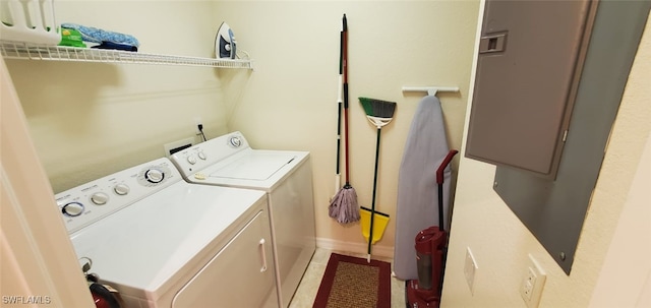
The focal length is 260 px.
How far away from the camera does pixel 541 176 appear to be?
1.40ft

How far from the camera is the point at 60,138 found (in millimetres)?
1148

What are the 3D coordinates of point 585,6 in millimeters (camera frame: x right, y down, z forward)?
(356, -202, 352)

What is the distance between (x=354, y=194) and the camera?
2.04 m

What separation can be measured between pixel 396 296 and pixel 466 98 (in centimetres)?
143

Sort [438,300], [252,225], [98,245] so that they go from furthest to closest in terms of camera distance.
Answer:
[438,300]
[252,225]
[98,245]

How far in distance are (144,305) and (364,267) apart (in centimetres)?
161

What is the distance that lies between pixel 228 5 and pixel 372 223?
1.99 metres

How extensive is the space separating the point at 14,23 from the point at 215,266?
1031mm

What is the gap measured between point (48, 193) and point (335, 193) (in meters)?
1.78

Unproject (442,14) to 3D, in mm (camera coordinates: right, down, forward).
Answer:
(718, -852, 1568)

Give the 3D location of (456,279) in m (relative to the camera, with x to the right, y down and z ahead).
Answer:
(0.55, 0.53, 1.08)

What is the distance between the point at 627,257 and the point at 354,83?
5.37ft

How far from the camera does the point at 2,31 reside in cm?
79

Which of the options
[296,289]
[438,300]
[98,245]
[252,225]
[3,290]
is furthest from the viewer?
[296,289]

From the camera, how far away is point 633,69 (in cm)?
34

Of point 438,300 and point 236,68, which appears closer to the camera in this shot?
point 438,300

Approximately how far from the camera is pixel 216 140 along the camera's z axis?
1.87 meters

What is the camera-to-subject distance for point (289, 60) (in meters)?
1.90

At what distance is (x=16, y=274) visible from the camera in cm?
39

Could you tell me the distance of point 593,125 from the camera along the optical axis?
39 centimetres

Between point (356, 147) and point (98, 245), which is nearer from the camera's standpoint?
point (98, 245)

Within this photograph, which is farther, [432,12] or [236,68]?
[236,68]
